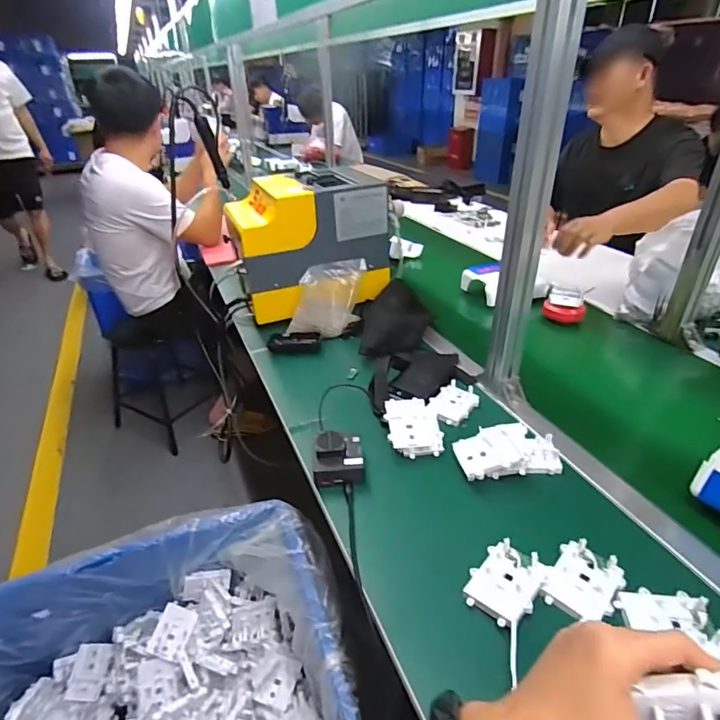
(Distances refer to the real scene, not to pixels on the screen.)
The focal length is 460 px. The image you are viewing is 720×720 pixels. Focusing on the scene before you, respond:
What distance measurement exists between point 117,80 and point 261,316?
101.5 cm

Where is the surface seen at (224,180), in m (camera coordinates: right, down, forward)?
(-0.388, -0.514, 1.324)

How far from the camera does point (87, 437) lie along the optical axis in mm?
1772

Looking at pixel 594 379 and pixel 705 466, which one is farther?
pixel 594 379

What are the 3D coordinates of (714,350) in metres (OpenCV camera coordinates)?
(0.682, -0.019, 0.889)

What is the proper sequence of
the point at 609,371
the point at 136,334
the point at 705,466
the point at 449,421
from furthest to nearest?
the point at 136,334, the point at 609,371, the point at 449,421, the point at 705,466

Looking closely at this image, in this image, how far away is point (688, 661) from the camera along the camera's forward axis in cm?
26.5

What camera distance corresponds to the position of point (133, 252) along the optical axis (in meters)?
1.420

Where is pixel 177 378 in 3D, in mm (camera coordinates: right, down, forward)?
(-798, 79, 2022)

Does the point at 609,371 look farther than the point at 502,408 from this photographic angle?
Yes

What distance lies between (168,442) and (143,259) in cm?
69.0

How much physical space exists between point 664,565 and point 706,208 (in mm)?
634

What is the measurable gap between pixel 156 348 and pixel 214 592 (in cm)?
116.0

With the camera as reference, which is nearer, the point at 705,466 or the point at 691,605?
the point at 691,605

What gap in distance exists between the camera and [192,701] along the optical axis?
69.3cm

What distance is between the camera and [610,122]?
4.309 feet

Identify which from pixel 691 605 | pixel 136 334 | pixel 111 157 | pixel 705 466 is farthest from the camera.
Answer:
pixel 136 334

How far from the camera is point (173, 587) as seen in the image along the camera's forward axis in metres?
0.810

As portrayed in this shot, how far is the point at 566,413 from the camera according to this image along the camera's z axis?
3.527 ft

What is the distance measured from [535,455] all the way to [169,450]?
1.432 metres

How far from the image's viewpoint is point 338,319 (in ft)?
3.192

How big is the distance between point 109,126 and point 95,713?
1560mm

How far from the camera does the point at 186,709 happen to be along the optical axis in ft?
2.237
